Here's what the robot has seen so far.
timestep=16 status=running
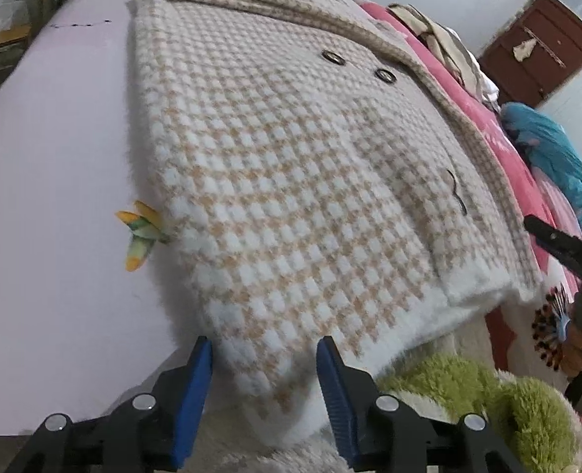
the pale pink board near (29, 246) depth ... 0.087 metres
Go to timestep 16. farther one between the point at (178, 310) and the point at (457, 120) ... the point at (457, 120)
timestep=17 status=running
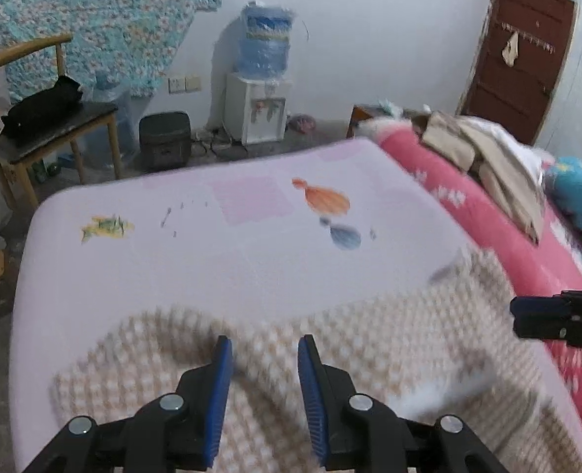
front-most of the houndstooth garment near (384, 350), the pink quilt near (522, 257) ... the houndstooth garment
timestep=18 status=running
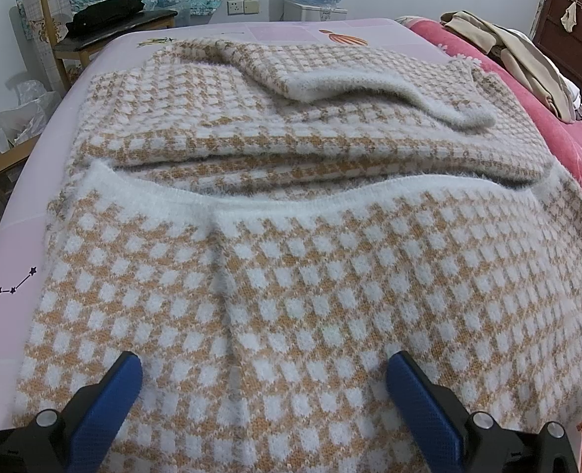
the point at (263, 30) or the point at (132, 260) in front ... the point at (132, 260)
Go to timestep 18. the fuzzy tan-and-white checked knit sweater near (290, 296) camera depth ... 0.112 metres
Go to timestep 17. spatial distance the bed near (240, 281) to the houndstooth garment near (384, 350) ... 0.148 metres
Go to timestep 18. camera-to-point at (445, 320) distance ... 0.100 metres
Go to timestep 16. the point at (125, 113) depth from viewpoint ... 0.137 metres
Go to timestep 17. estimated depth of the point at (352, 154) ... 0.496 metres
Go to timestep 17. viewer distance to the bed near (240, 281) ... 0.283 metres
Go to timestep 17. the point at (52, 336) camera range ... 0.191 metres
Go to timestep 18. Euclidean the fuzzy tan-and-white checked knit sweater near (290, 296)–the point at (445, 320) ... 0.060 metres
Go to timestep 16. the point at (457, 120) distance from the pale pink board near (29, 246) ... 0.457 metres
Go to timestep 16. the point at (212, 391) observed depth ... 0.101 metres
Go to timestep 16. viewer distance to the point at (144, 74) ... 0.144 metres
